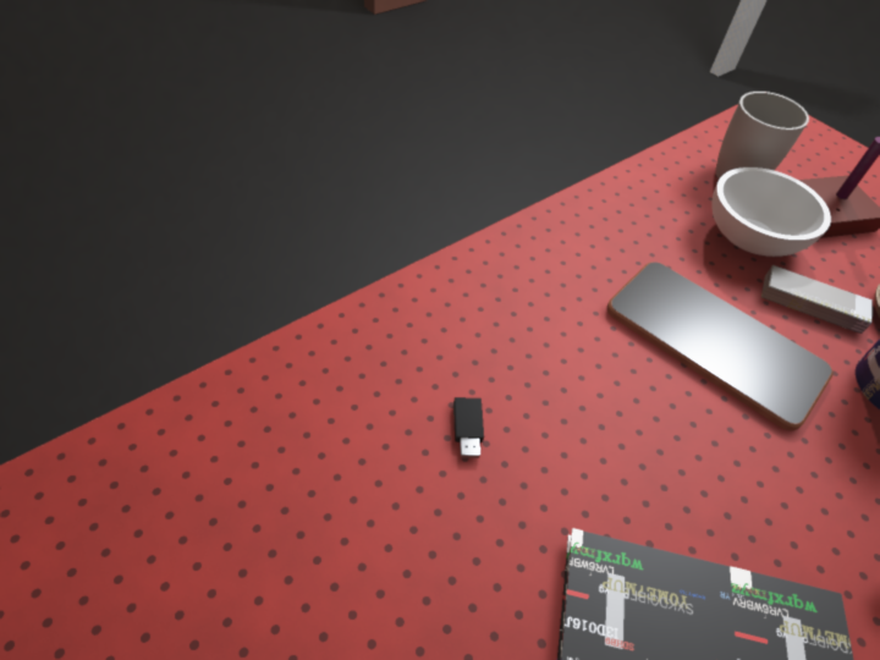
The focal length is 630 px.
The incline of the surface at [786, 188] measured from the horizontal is 82 degrees.
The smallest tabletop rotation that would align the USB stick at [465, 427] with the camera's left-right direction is 89 degrees.
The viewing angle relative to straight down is 39 degrees.
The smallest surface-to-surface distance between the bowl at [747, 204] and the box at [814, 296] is 1.0 centimetres.
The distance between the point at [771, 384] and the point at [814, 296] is 10.4 centimetres.
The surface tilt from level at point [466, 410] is 0 degrees.
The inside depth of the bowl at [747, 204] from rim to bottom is 3.7 centimetres.
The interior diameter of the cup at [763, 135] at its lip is 5.7 centimetres.
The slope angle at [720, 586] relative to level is 0 degrees.
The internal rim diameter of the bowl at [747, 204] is 8.5 centimetres.
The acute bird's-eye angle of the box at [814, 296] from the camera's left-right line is 25 degrees.
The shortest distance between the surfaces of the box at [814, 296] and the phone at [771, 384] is 3.4 centimetres.
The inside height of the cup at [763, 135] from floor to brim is 7.2 centimetres.
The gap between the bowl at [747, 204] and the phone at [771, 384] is 5.9 centimetres.
